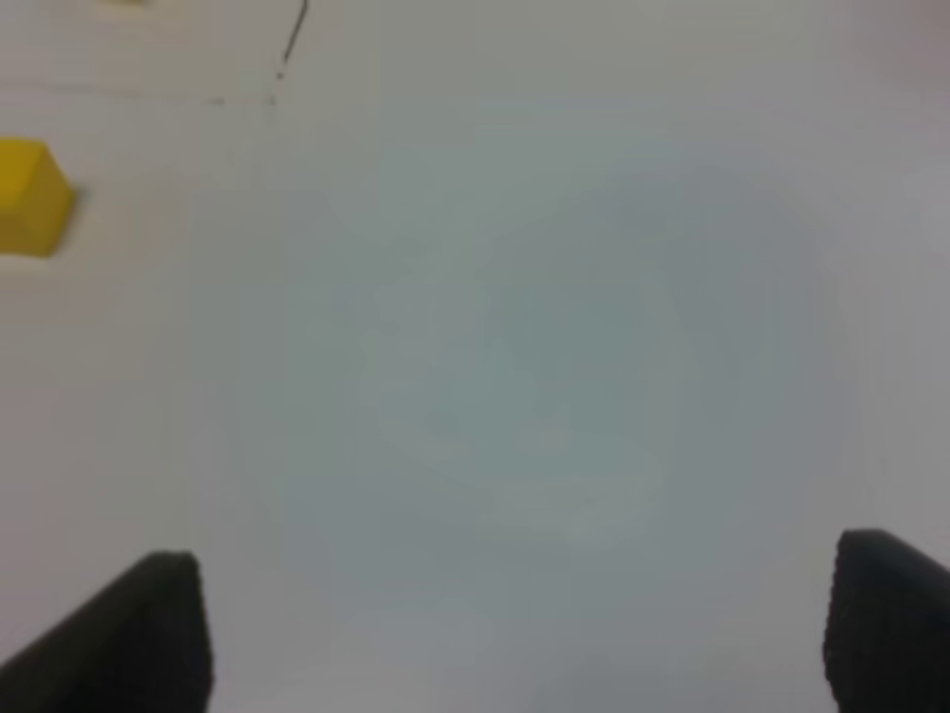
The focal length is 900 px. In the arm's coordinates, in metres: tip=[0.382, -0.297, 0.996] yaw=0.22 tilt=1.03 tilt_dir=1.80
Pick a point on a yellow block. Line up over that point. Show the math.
Yellow block: at (30, 198)
Where the gripper would land: below the picture
Offset right in the picture ≈ -0.195 m
Offset up in the picture ≈ 0.253 m
Picture right, in the arm's axes = (cos(yaw), sin(yaw)) = (cos(0.22), sin(0.22)) = (0.976, 0.218)
Picture up, in the arm's axes = (-sin(yaw), cos(yaw)) = (-0.218, 0.976)
Move = offset right × picture right + offset up × picture up = -0.195 × (0.976, 0.218) + 0.253 × (-0.218, 0.976) = (-0.245, 0.204) m
Target = tip + move = (0.382, -0.297) + (-0.245, 0.204) = (0.137, -0.093) m
Distance to move = √((-0.245)² + 0.204²) = 0.319 m
Lined up already (within 0.02 m)? 0.319 ≥ 0.02, so no
